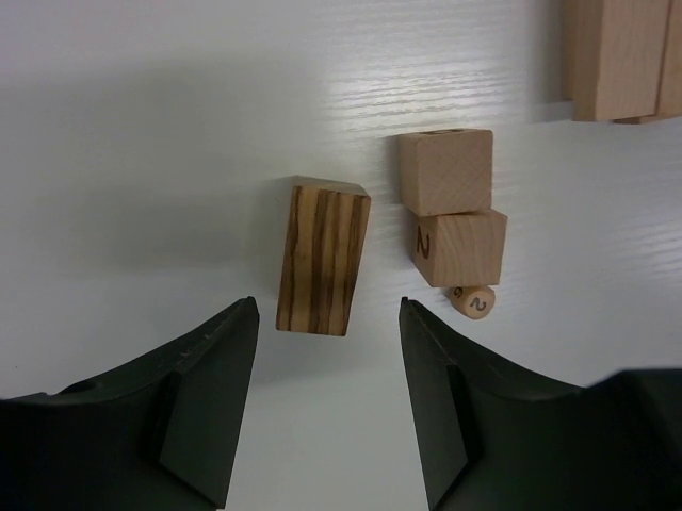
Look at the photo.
From where the camera is, is the small round peg near (x=471, y=303) the more distant one compared to the spot at pixel (x=356, y=243)? Return a boolean. true
Need the farther of the spot at pixel (x=203, y=447) and the dark-striped wood block near (x=322, y=259) from the camera. the dark-striped wood block near (x=322, y=259)
How far into the scene is the spot at pixel (x=366, y=242), counting from the camera? approximately 190 mm
What's the straight distance from the dark-striped wood block near (x=322, y=259) over to the small round peg near (x=471, y=303)? approximately 76 mm
Has the spot at pixel (x=227, y=208) got more than 400 mm of space between it and the camera? Return a boolean. false
Roughly how far is the spot at pixel (x=567, y=209) from the spot at pixel (x=356, y=243) in the actual scene? approximately 108 mm
How far is the spot at pixel (x=420, y=68) from the spot at pixel (x=227, y=208)? approximately 99 mm
Does the spot at pixel (x=601, y=287) appear closer to the camera than the spot at pixel (x=420, y=68) in this picture? Return a boolean. false
